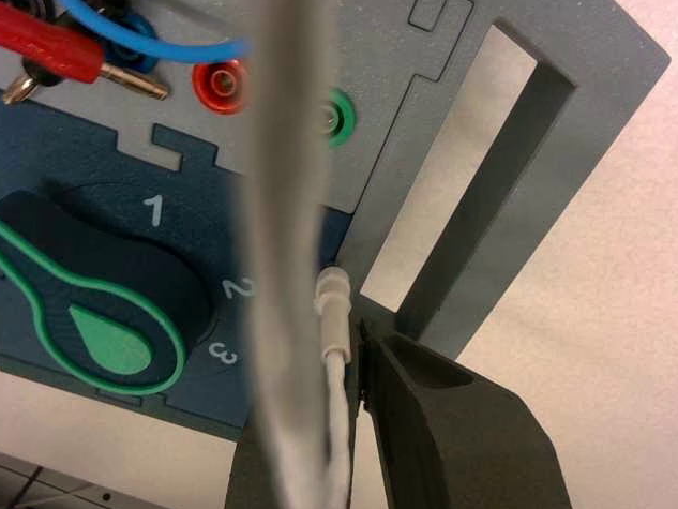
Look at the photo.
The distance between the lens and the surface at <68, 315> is 0.119 m.
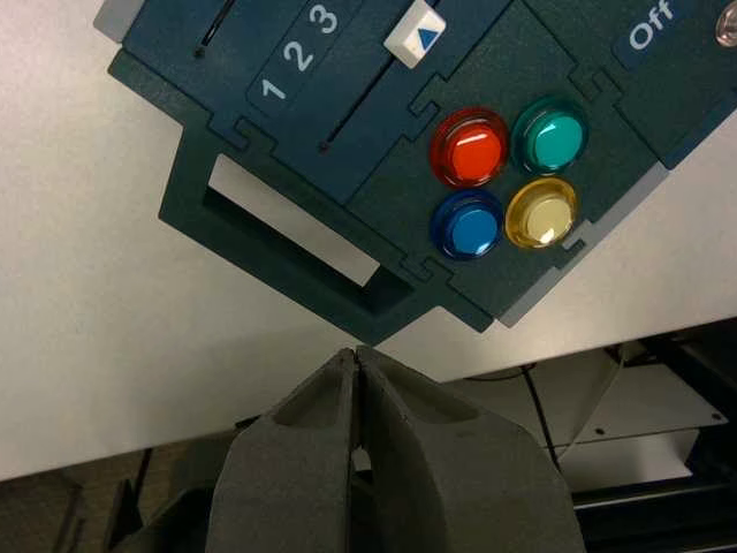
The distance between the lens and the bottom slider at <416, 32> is 0.170 m.
